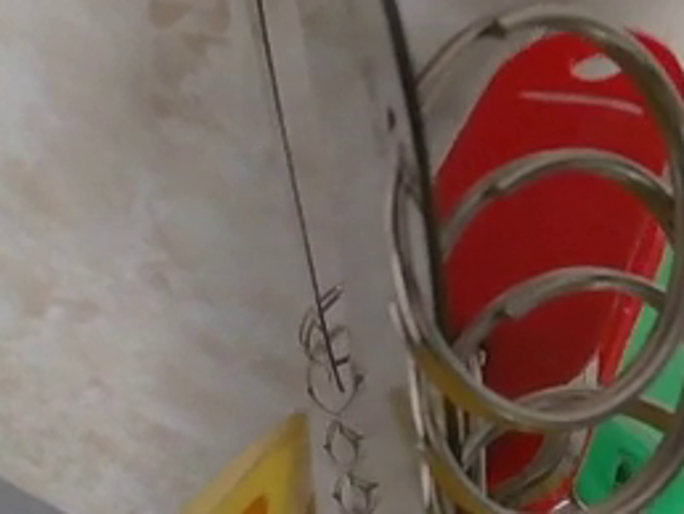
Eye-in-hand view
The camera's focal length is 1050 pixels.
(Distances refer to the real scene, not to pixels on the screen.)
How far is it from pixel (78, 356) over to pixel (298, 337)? 14.3 centimeters.
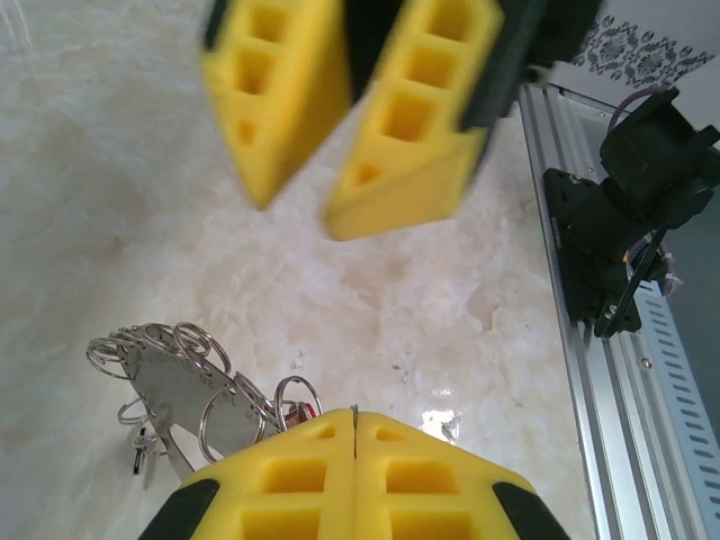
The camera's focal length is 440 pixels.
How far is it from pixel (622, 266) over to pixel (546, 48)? 37.9 centimeters.
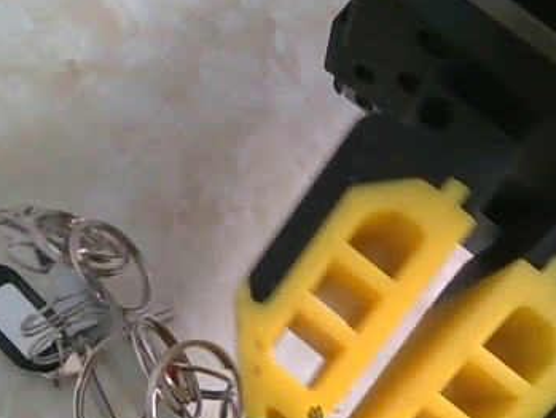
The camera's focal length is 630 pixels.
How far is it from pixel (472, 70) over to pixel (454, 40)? 0.6 centimeters.
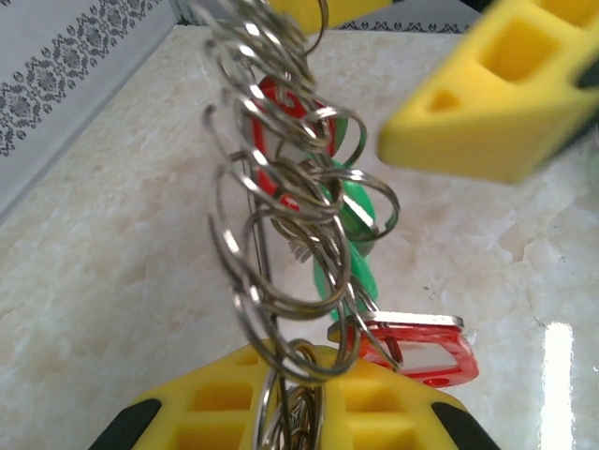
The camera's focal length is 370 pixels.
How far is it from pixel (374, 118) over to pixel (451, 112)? 44.2 centimeters.
